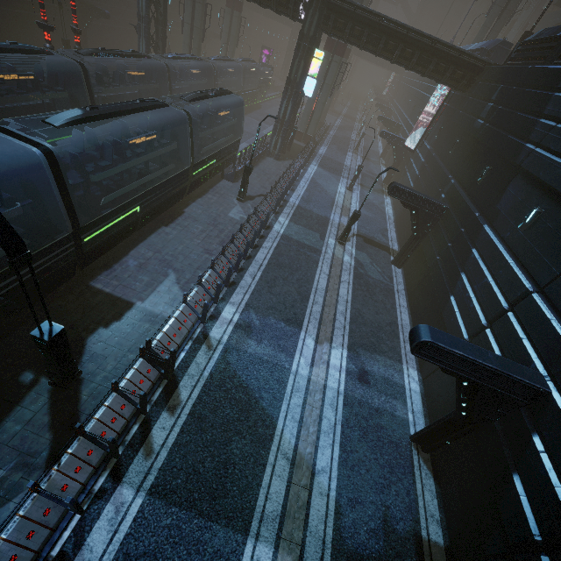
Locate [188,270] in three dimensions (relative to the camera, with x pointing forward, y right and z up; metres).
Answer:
(13.15, -4.33, 0.47)

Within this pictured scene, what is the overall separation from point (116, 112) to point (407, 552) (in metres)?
17.5

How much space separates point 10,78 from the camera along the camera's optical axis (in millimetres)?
12148

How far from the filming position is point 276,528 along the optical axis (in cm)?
743

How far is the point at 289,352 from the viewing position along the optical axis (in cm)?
1158

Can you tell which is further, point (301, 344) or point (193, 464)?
point (301, 344)

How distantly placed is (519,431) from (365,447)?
4.44m

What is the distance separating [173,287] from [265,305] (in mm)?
4093

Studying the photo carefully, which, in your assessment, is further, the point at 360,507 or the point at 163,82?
the point at 163,82

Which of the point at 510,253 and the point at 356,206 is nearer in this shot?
the point at 510,253

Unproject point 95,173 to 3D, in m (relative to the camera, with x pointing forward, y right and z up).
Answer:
(10.62, -7.02, 4.07)

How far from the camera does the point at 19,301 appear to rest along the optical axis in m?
8.90

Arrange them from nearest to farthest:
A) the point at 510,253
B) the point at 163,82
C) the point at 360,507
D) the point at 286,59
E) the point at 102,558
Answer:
the point at 102,558 → the point at 360,507 → the point at 510,253 → the point at 163,82 → the point at 286,59

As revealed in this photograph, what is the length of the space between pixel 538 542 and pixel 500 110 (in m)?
18.8

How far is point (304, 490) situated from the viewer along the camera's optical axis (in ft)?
26.9

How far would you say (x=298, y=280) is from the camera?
1515 centimetres

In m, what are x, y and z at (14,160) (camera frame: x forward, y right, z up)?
(8.30, -7.88, 3.54)

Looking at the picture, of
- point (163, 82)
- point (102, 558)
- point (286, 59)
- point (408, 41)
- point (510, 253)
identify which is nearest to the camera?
point (102, 558)

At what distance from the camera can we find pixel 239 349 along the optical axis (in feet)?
36.0

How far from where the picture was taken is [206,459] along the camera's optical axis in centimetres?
802

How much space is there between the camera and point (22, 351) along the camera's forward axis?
28.0 feet

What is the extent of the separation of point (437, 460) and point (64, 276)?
15143 mm

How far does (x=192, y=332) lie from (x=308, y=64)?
24634 mm
